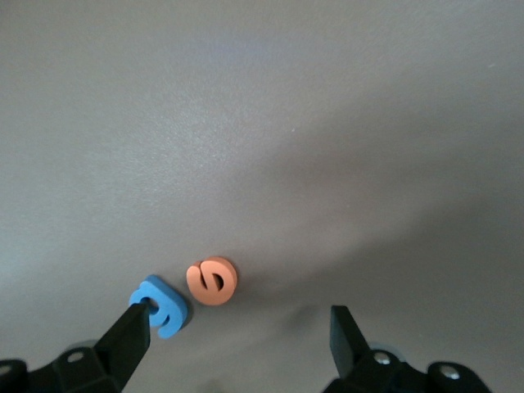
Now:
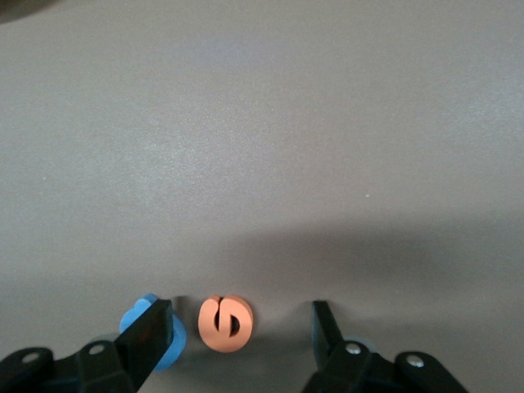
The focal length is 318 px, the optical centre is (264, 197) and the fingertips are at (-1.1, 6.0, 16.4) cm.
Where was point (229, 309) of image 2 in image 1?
[210, 269]
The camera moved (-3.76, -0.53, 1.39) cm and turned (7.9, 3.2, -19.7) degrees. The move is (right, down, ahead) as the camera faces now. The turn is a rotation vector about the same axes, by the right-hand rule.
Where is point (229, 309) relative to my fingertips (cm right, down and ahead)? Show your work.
Same point in image 1: (210, 269)
Lens distortion: small
Corrected for the turn = (210, 269) rotated by (-7.9, -3.2, 19.7) degrees = (159, 290)
Shift in x = 159 - 229 = -70 px
Pixels from centre = 159 - 264 = -105 px
Depth = (focal length * move right - pixels from centre * move ahead) / shift = (318 * (-3.76) - (-105) * 1.39) / (-70) = (-1195.68 - (-145.95)) / (-70) = -1049.73 / (-70) = 15.0 cm
Right of the camera = (x - centre x) * depth / focal length = (229 - 264) * 15.0 / 318 = -1.7 cm
Down from the camera = (y - centre y) * depth / focal length = (309 - 197) * 15.0 / 318 = 5.3 cm
Offset = (right, down, depth) - fingertips = (-1.7, 5.3, 15.0) - (-1.1, 6.0, 16.4) = (-0.6, -0.7, -1.4) cm
If I closed now, would that point be between the fingertips? yes
